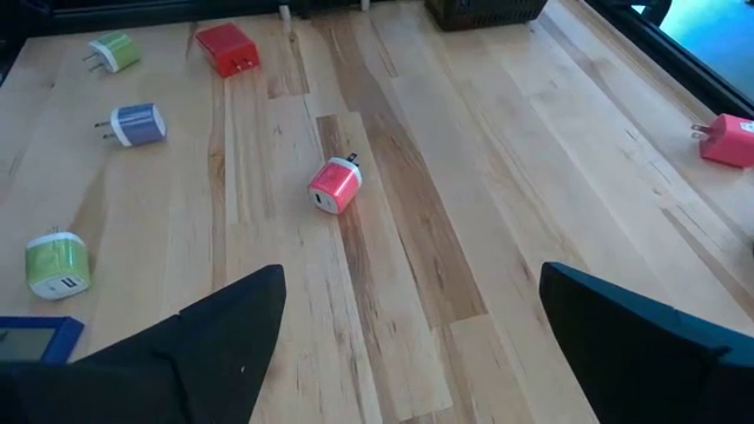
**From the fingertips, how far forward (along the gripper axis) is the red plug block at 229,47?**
Something like 343mm.

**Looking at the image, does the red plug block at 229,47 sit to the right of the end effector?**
no

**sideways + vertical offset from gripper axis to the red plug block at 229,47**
The gripper should go 177mm left and 76mm up.

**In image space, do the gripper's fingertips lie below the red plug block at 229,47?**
Yes.

